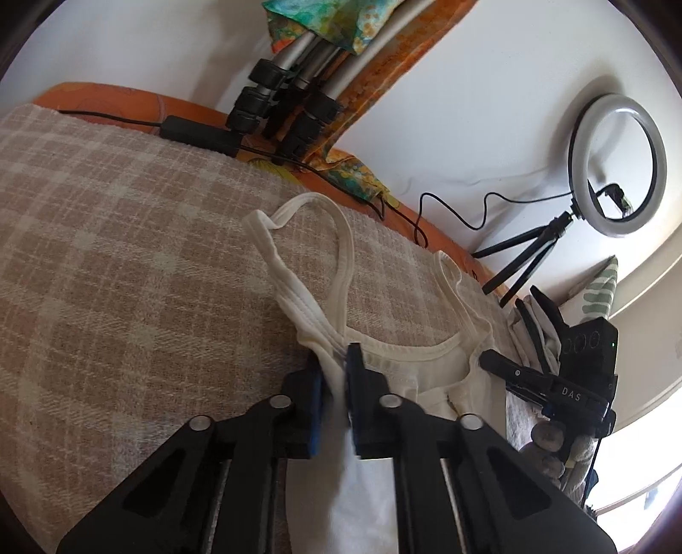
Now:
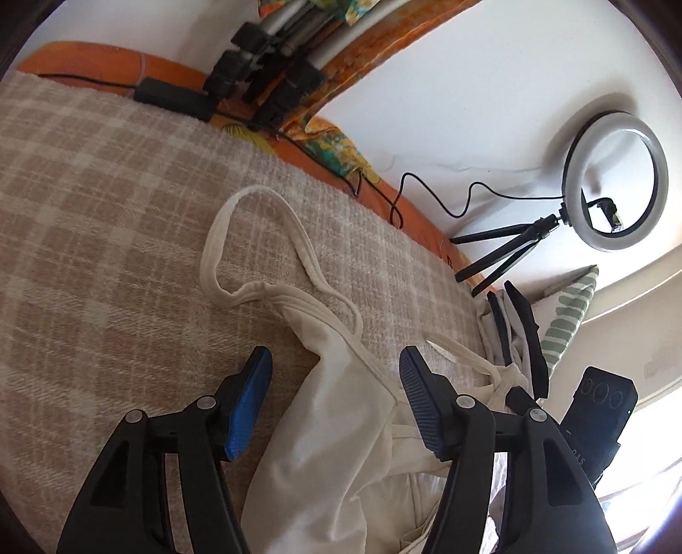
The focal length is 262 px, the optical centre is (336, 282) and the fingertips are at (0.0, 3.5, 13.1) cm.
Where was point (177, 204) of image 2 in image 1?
[218, 232]
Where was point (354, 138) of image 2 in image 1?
[370, 165]
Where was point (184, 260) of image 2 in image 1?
[231, 283]
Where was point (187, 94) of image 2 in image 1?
[211, 131]
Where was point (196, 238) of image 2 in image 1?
[240, 263]
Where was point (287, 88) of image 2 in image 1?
[306, 120]
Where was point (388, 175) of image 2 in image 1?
[406, 198]
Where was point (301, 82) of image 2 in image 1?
[318, 113]
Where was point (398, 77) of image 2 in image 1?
[404, 100]
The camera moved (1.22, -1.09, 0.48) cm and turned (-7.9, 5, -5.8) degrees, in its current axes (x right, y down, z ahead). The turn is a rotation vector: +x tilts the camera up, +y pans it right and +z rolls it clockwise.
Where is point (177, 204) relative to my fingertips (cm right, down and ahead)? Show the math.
Match in image 1: (218, 232)
Lens distortion: too large to triangulate
Depth ≈ 11.7 cm
Right of the camera ≈ -8.5 cm
Down from the camera ≈ -4.2 cm
From the fingertips = (right, down, depth) − fingertips = (-8.5, -4.2, 11.7) − (0.0, 3.5, 13.1) = (-8.5, -7.7, -1.4) cm
Between the fingers? no
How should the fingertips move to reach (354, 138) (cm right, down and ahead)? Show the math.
Match in image 1: (370, 165)
Lens distortion: too large to triangulate
Depth ≈ 26.2 cm
Right of the camera ≈ 2.0 cm
Down from the camera ≈ -16.2 cm
From the fingertips = (right, down, depth) − fingertips = (2.0, -16.2, 26.2) − (0.0, 3.5, 13.1) = (2.0, -19.7, 13.1) cm
Between the fingers? no
